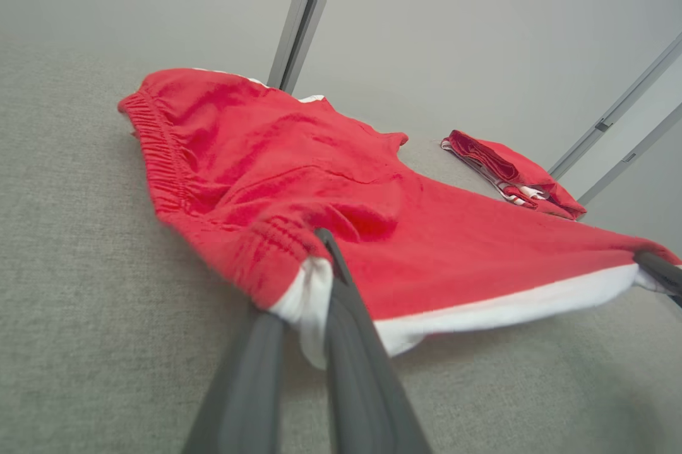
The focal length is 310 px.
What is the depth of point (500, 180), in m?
0.41
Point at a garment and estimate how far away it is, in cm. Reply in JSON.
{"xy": [521, 180], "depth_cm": 40.7}
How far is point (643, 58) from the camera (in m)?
0.86
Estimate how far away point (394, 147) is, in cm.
33.9
